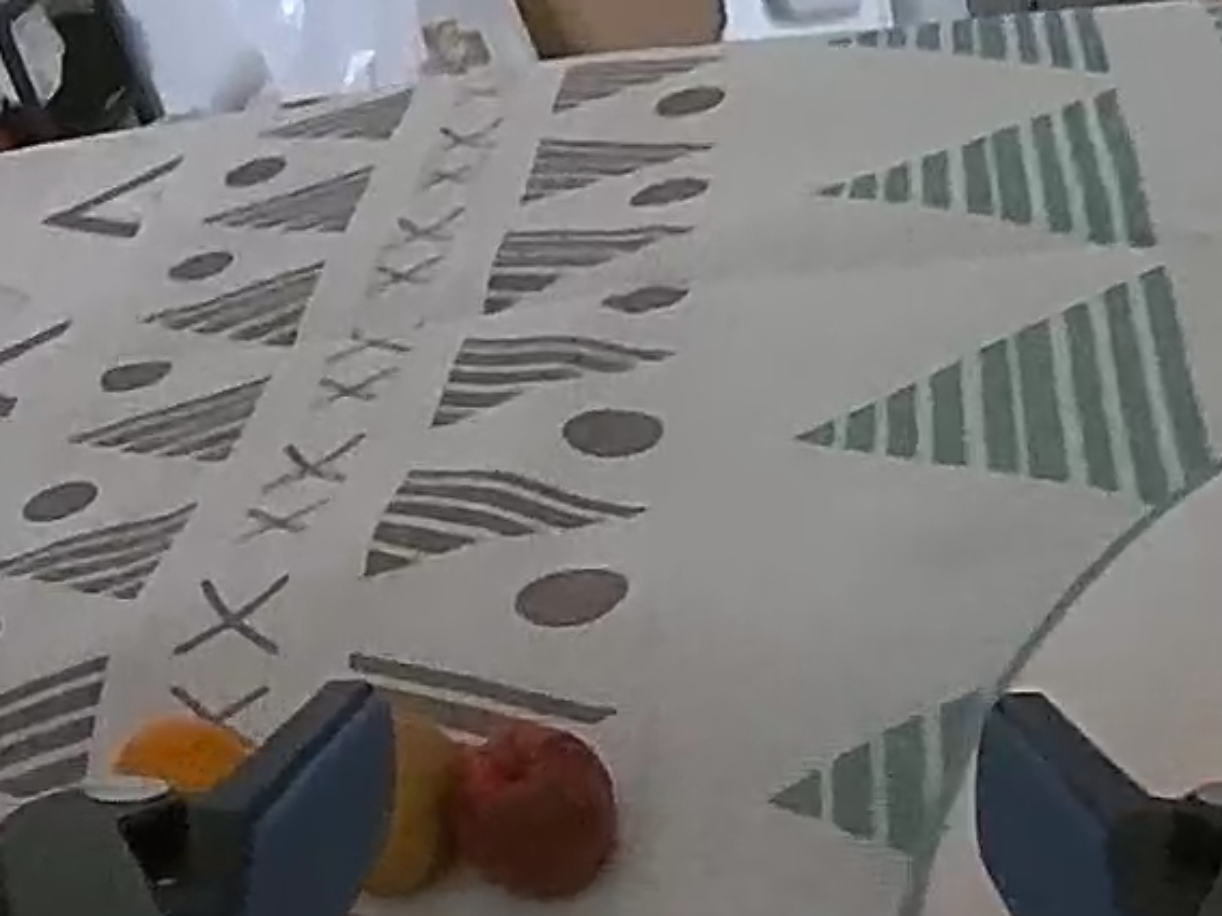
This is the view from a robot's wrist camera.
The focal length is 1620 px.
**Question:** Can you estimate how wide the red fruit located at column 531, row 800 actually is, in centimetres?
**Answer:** approximately 2.4 cm

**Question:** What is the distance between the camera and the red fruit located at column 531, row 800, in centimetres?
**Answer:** approximately 21.7 cm

